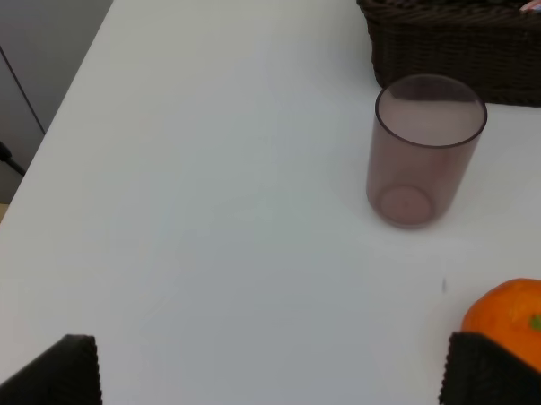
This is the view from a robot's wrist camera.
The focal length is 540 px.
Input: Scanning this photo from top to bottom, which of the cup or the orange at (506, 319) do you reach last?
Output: The orange.
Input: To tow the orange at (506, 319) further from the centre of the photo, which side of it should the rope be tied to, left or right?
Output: Right.
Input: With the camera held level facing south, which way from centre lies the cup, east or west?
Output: West.
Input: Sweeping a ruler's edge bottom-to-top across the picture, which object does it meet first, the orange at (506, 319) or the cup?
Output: The orange.
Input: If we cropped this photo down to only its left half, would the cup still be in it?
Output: No.
